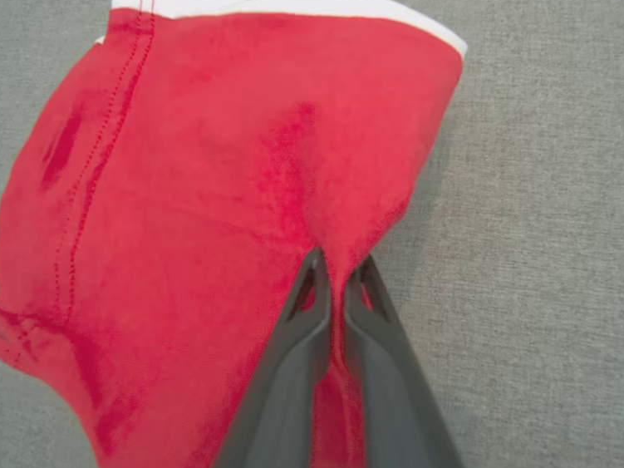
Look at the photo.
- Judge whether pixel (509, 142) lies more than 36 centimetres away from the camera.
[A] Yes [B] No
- B
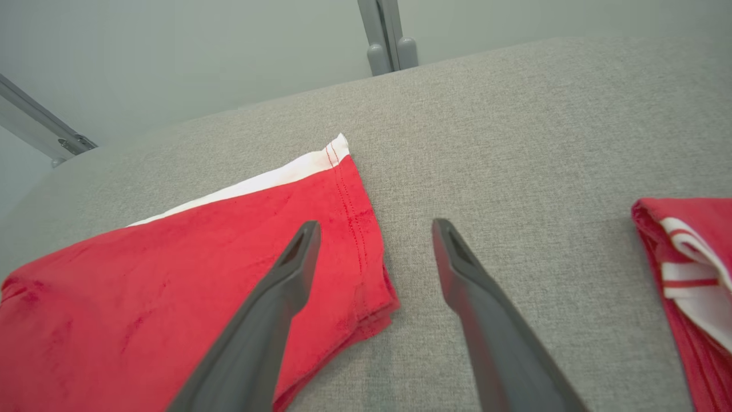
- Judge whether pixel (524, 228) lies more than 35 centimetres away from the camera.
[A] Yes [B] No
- B
